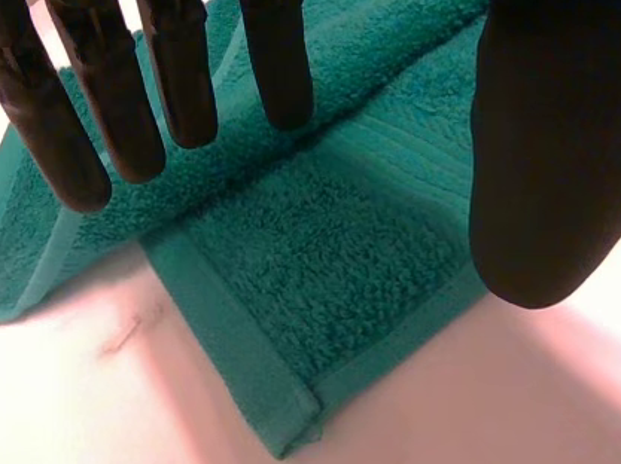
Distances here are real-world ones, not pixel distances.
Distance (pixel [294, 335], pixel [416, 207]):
2 inches
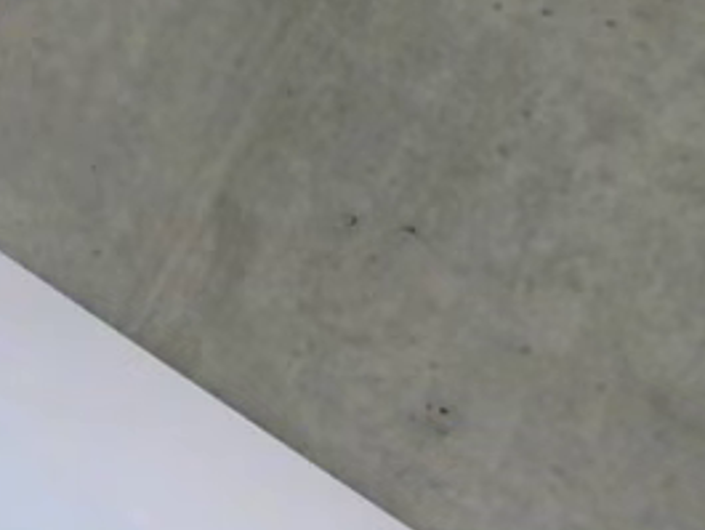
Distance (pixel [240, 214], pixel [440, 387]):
7 inches
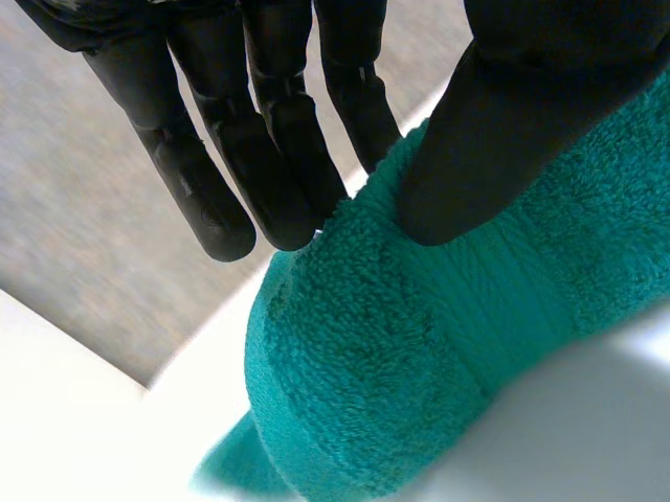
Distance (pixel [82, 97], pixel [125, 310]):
12 inches
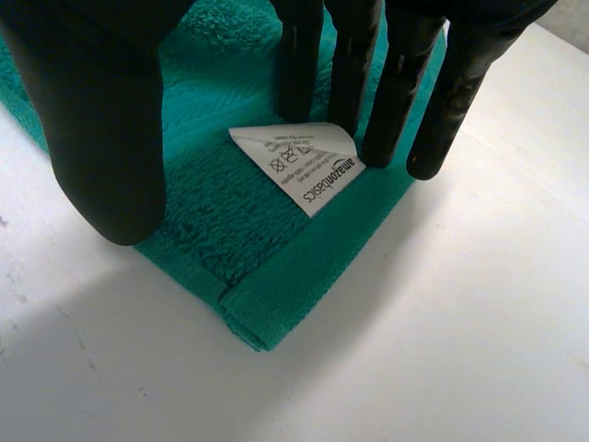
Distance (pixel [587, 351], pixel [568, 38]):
23 inches
